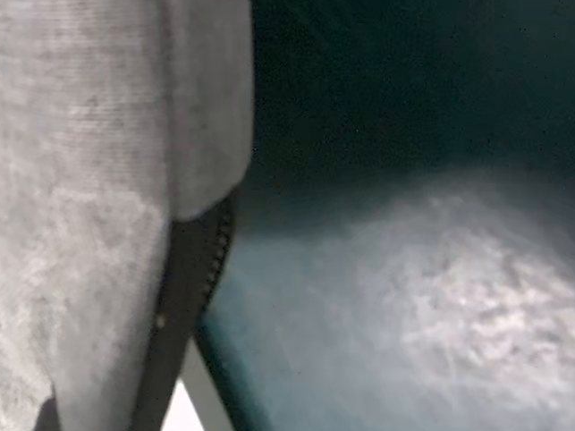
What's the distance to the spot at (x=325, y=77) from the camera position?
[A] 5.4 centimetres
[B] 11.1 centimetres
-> [B] 11.1 centimetres
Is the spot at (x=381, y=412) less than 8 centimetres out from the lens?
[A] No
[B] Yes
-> [A] No
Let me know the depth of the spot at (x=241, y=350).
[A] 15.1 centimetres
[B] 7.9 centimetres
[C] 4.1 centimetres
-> [A] 15.1 centimetres
